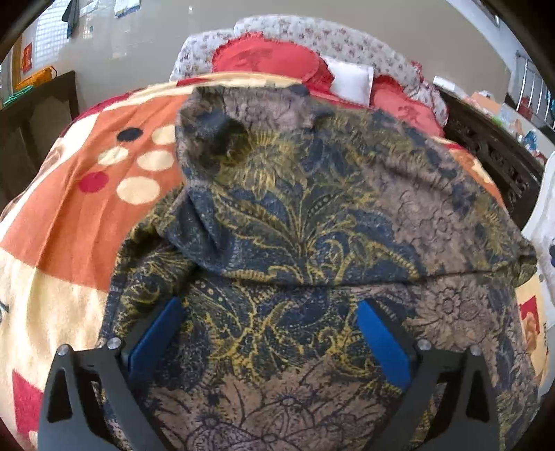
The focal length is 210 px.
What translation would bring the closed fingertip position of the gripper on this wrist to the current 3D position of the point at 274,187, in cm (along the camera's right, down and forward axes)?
(0.4, -7.0, 1.9)

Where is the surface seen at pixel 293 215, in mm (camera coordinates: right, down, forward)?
(17, -14, 140)

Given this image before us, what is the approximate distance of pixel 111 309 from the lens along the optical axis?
0.088m

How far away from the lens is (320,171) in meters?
0.167

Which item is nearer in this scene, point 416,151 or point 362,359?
point 362,359

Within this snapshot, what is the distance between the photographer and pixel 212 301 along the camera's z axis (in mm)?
106

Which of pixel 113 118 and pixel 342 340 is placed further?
pixel 113 118

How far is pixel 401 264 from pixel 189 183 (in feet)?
0.499

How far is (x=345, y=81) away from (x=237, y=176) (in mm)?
705

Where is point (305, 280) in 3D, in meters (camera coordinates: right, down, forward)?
(0.020, 0.024, 0.116)

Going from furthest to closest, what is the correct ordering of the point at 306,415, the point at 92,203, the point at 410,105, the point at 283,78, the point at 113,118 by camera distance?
the point at 410,105, the point at 283,78, the point at 113,118, the point at 92,203, the point at 306,415

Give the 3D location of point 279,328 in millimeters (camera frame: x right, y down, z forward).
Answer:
(6, 47, 102)

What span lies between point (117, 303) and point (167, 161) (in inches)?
5.16

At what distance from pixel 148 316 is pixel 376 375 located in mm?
118

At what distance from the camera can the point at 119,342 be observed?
0.207ft

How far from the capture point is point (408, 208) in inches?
6.55

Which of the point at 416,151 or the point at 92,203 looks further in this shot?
the point at 416,151

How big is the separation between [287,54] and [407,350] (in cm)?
74.4

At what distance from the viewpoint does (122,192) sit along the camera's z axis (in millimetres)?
140

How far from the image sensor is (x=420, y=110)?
612mm

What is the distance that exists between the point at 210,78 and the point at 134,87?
3.499ft

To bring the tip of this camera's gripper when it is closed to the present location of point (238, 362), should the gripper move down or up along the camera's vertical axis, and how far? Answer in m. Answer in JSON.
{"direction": "down", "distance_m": 0.025}

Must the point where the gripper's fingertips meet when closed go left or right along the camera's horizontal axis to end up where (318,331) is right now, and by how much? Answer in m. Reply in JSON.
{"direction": "right", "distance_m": 0.027}

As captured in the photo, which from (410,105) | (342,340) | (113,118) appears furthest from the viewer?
(410,105)

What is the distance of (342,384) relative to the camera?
0.273 ft

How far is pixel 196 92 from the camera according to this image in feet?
0.574

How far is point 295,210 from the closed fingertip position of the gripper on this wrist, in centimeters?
5.7
